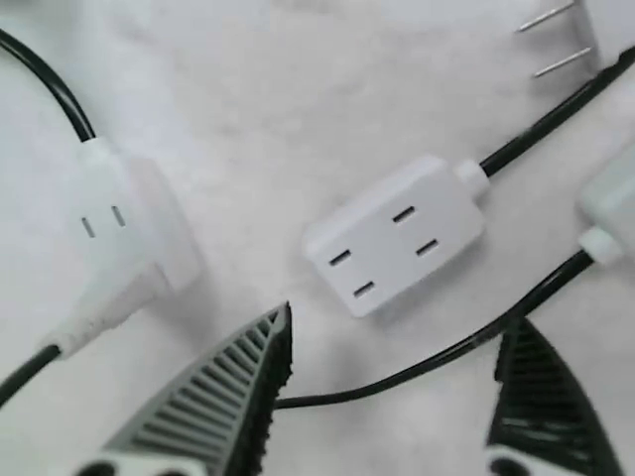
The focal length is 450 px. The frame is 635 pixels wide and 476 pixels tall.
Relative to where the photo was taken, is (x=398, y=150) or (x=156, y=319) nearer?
(x=398, y=150)

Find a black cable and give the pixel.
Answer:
(437, 360)

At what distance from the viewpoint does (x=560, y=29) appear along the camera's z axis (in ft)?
0.367

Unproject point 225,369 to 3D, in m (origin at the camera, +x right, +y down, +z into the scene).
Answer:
(-0.019, 0.031, 0.103)

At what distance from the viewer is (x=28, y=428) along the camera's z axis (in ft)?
0.575

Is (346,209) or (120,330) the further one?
(120,330)

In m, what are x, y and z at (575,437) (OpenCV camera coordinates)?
(0.048, 0.037, 0.081)

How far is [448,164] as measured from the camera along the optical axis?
124mm

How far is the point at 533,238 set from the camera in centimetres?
13.1

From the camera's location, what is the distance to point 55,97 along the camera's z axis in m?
0.126

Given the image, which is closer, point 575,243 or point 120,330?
point 575,243

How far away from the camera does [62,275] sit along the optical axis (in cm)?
14.8

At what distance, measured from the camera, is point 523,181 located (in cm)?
12.6

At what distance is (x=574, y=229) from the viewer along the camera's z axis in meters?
0.129

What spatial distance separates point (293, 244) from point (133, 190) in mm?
50

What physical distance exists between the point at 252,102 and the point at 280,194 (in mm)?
27

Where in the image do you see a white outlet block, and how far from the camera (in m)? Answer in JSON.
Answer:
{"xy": [397, 233], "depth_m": 0.125}

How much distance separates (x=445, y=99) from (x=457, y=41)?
0.56 inches

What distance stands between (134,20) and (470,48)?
0.287ft
